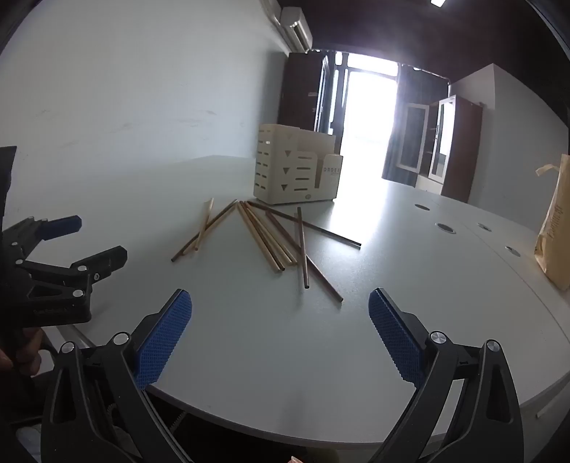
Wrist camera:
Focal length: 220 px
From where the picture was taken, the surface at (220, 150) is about 144.9 centimetres away.
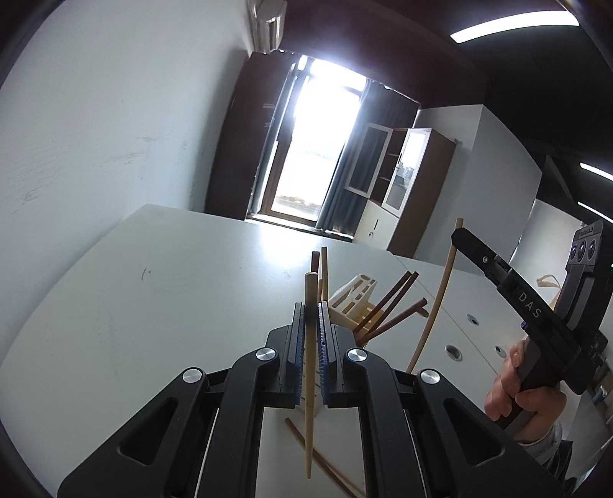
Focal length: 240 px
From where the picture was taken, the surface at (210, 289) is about 50.5 centimetres away.
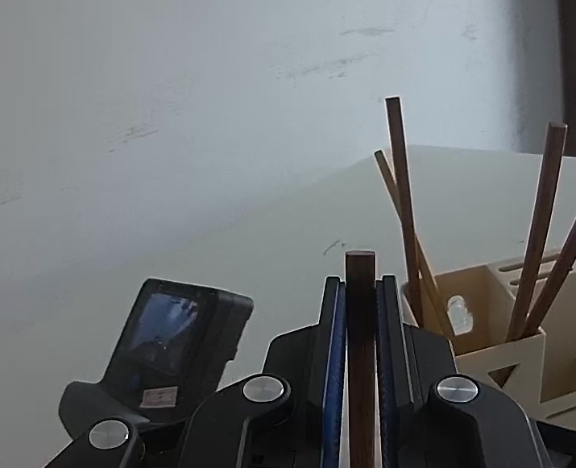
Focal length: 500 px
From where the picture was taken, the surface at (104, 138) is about 77.7 centimetres away.
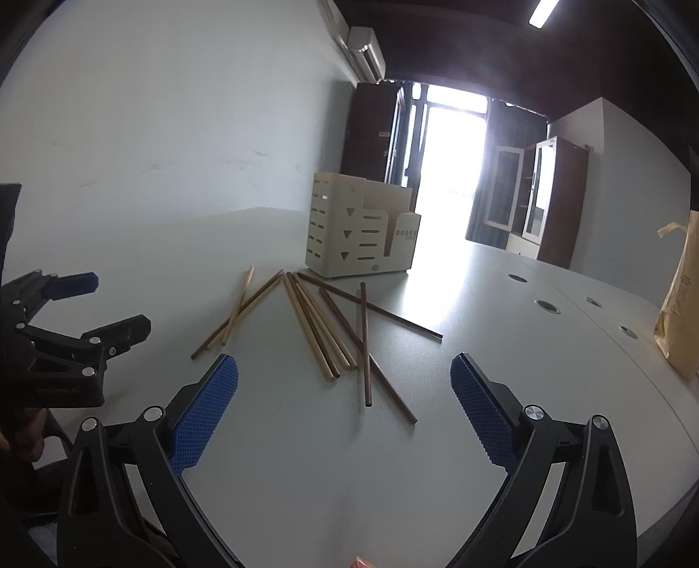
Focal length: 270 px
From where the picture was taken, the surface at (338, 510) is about 11.5 centimetres away.
